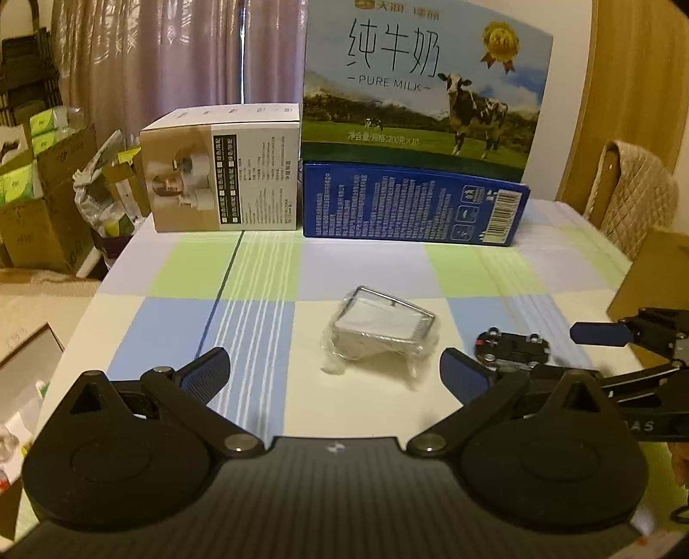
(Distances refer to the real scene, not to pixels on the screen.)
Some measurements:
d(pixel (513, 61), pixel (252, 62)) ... 109.8 cm
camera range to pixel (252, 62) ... 102.4 cm
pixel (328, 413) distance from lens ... 20.0 cm
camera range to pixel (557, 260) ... 37.4 cm
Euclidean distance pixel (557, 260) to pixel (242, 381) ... 42.2 cm
